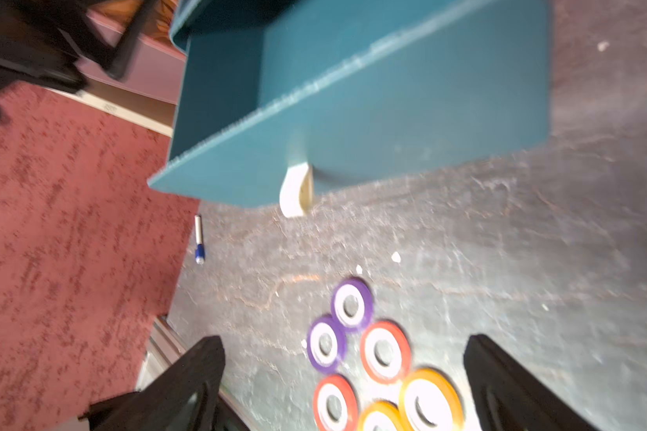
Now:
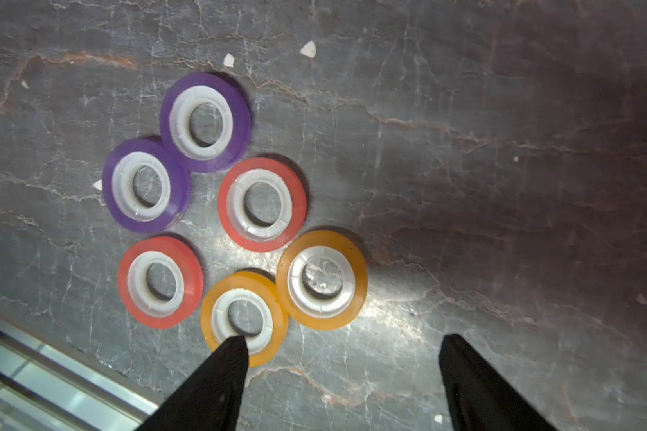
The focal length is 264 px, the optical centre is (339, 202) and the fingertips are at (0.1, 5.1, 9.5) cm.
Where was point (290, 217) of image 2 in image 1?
[401, 360]
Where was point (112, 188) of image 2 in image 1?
[310, 346]
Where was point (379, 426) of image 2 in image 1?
out of view
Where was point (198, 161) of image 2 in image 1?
[348, 327]
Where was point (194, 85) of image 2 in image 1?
[344, 284]
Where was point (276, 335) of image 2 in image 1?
out of view
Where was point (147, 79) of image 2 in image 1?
[324, 284]
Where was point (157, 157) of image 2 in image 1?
[329, 326]
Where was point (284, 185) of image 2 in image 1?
[394, 339]
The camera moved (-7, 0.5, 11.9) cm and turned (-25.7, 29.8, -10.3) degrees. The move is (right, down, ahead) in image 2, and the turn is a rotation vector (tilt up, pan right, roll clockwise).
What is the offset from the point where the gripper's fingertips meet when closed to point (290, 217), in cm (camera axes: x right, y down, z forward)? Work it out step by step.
In image 1: (401, 360)
Lens distortion: small
Corrected for the turn = (401, 360) rotated by (25.7, -29.8, 10.3) degrees = (243, 223)
Shift in x = 243 - 290 = -47 px
Pixels from centre = 243 - 339 = -96 px
Depth = (focal length * move right - pixels from centre * move ahead) / shift = (264 * (-7) - (-96) * 11.9) / (-47) = (-1848 - (-1142.4)) / (-47) = -705.6 / (-47) = 15.0 cm
Right of the camera = (x - centre x) * depth / focal length = (290 - 339) * 15.0 / 264 = -2.8 cm
Down from the camera = (y - centre y) * depth / focal length = (217 - 202) * 15.0 / 264 = 0.9 cm
From the fingertips = (right, down, depth) - fingertips = (-2.8, 0.9, 15.0) - (0.1, 5.1, 9.5) = (-2.9, -4.2, 5.5) cm
Between the fingers? no
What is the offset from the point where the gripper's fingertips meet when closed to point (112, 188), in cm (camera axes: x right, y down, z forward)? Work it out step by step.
In image 1: (310, 346)
Lens distortion: small
Corrected for the turn = (310, 346) rotated by (25.7, -29.8, 10.3) degrees = (142, 208)
Shift in x = 142 - 112 = 30 px
Pixels from centre = 142 - 339 = -197 px
Depth = (focal length * move right - pixels from centre * move ahead) / shift = (264 * (-7) - (-197) * 11.9) / 30 = (-1848 - (-2344.3)) / 30 = 496.3 / 30 = 16.5 cm
Right of the camera: about -14.3 cm
Down from the camera: about -0.7 cm
From the fingertips = (right, down, depth) - fingertips = (-14.3, -0.7, 16.5) - (0.1, 5.1, 9.5) = (-14.4, -5.8, 7.0) cm
Between the fingers? no
